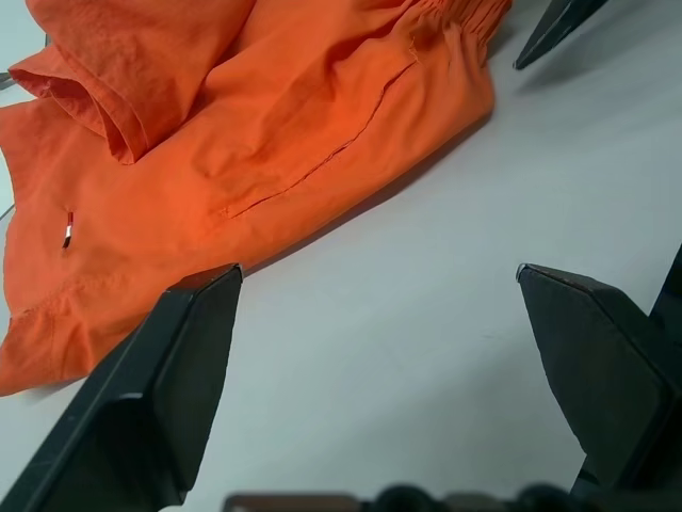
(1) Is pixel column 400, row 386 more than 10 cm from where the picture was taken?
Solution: yes
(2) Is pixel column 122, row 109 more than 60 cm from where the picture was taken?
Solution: no
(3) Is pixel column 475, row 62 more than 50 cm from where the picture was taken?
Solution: no
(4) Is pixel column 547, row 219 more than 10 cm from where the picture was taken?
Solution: yes
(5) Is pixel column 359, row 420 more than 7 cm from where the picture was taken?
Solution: yes
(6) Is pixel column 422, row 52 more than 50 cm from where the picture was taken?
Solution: no
